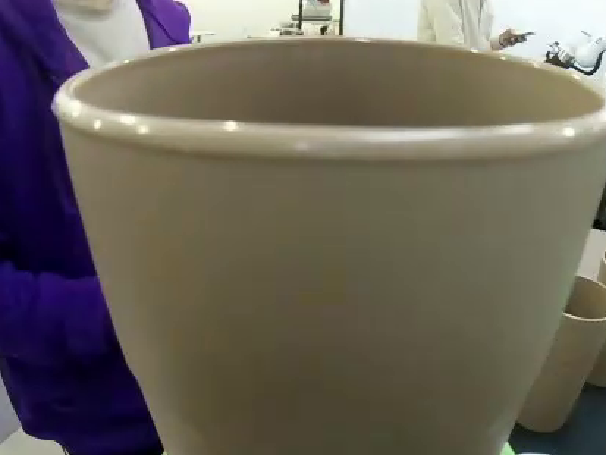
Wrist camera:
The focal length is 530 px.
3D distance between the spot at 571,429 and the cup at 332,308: 57.4 cm
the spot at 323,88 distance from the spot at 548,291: 6.6 cm
